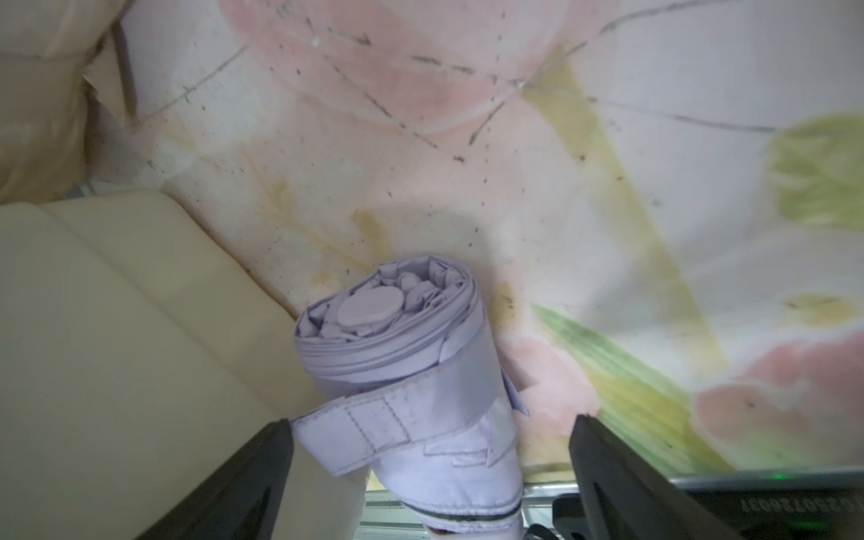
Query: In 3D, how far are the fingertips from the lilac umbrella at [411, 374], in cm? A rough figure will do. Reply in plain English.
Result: Measured at the fingertips, my distance to the lilac umbrella at [411, 374] is 2 cm.
